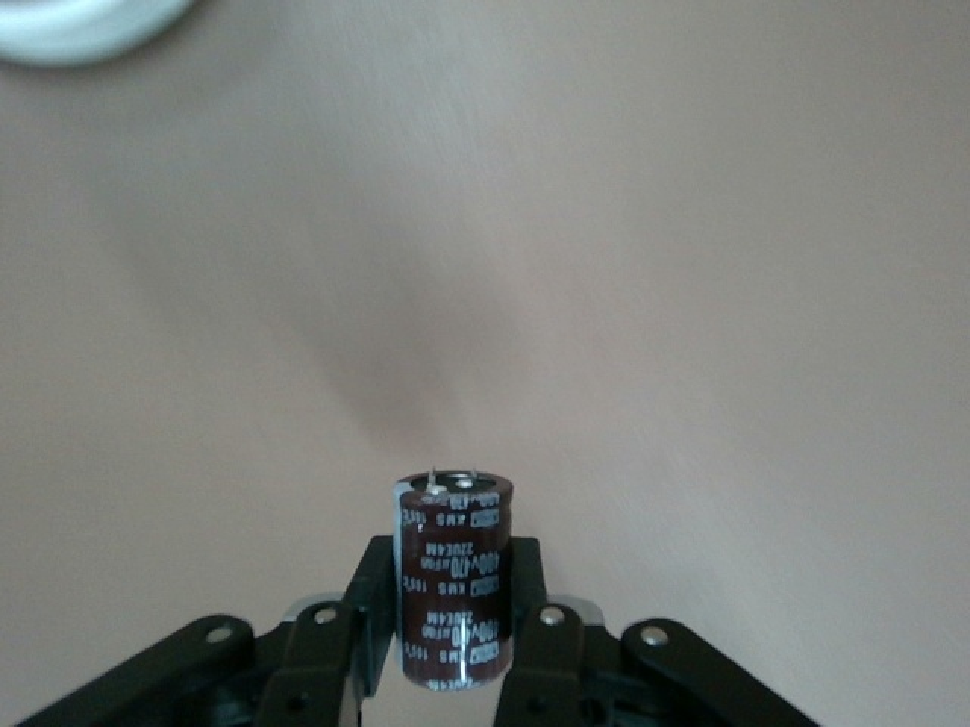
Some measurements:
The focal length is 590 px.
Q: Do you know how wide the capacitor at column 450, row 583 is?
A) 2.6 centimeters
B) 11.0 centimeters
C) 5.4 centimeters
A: A)
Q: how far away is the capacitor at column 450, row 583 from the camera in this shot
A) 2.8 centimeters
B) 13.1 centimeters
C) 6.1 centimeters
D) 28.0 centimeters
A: B)
